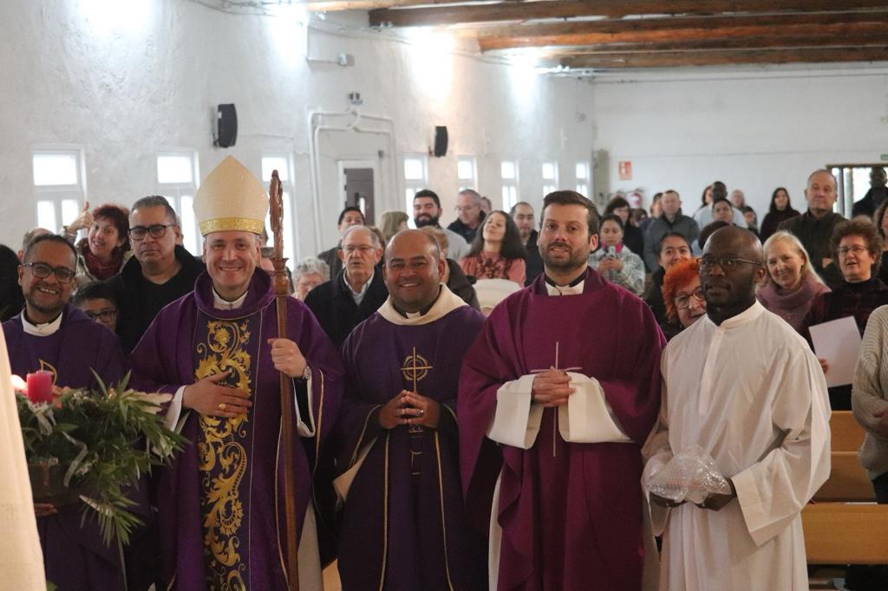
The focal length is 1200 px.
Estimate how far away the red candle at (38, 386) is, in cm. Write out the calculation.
Edge pixels: (40, 370), (40, 402)
Physical span ≈ 8.4 cm
Span in the image = 402 - 370 = 32 px
Depth = focal length × physical span / span in the image = 1200 × 8.4 / 32 = 315.0 cm
